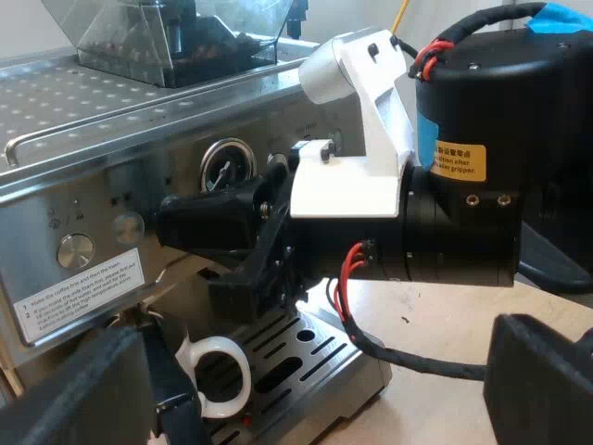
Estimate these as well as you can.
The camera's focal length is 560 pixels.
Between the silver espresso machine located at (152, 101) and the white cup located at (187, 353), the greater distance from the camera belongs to the white cup.
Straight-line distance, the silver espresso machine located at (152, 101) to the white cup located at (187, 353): 189 millimetres.
